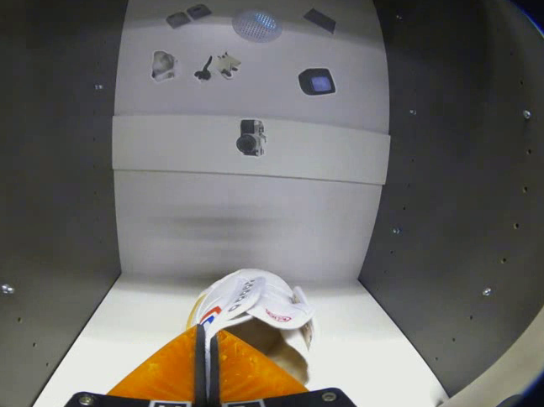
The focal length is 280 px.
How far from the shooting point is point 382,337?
24.3 centimetres

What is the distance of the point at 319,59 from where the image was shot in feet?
0.97

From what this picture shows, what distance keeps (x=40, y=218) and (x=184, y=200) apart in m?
0.17

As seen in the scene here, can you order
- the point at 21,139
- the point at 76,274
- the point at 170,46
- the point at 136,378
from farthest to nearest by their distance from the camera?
1. the point at 170,46
2. the point at 76,274
3. the point at 21,139
4. the point at 136,378

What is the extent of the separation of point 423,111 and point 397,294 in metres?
0.23

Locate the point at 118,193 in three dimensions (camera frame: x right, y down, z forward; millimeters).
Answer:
(-181, -15, 290)

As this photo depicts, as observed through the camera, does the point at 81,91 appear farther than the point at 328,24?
No

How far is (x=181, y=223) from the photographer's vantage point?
31.4 centimetres

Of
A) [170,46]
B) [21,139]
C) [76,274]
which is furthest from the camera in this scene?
[170,46]

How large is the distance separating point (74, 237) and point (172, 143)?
159mm

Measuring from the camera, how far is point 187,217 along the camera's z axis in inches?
12.34

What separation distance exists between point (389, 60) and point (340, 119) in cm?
13.4

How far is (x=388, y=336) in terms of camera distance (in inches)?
9.68

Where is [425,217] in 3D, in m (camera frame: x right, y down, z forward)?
(0.163, 0.015, 0.257)

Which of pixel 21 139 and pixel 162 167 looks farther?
pixel 162 167

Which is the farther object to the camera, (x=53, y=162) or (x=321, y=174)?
(x=321, y=174)

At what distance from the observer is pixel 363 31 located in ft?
0.97

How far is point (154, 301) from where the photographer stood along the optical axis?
266mm

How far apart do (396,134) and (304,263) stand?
22.4 centimetres

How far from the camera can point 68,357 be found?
5.84 inches

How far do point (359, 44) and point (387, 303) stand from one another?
1.229 ft

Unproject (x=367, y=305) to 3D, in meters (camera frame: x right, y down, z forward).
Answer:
(0.126, 0.140, 0.308)

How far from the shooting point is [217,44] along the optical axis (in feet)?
0.89
